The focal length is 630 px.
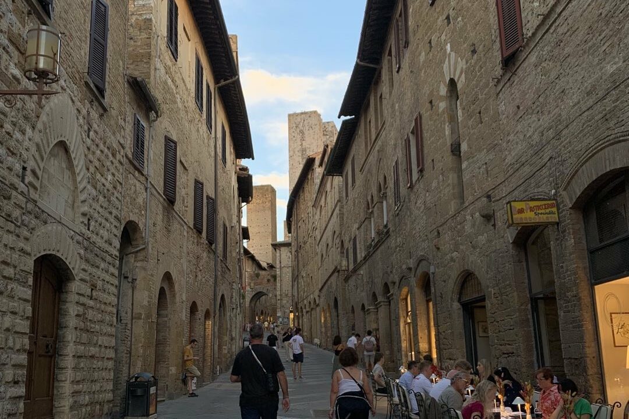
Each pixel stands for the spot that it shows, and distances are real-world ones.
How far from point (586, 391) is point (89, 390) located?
21.4ft

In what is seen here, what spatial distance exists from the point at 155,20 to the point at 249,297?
47.9m

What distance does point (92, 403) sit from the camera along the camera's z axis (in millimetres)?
8875

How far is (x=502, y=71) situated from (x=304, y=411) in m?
7.21

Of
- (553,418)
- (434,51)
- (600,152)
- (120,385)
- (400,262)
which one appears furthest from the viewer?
(400,262)

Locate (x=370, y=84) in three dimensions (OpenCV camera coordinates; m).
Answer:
(1.93, -4.35, 21.95)

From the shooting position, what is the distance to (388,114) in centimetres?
1864

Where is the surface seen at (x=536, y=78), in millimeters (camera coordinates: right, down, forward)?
(3089, -1826, 8773)

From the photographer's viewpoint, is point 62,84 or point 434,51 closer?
point 62,84

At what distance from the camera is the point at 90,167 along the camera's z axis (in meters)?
8.85

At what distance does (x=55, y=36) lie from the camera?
5680mm

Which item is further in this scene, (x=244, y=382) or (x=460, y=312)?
(x=460, y=312)

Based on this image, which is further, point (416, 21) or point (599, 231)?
point (416, 21)

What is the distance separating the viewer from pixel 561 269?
8266mm

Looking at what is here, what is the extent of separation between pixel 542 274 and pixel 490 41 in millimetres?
3926

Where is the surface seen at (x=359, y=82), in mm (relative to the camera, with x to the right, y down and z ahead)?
(1567, -4397, 21906)

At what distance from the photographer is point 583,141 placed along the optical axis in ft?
24.6

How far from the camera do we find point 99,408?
9180mm

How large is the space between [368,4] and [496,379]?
1203 centimetres

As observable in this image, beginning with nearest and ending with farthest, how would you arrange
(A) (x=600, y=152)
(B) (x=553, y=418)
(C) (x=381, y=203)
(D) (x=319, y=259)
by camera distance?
1. (B) (x=553, y=418)
2. (A) (x=600, y=152)
3. (C) (x=381, y=203)
4. (D) (x=319, y=259)

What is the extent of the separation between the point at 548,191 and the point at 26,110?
651 centimetres

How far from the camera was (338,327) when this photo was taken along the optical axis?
31828 mm

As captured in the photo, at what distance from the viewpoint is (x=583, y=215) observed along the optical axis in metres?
7.95
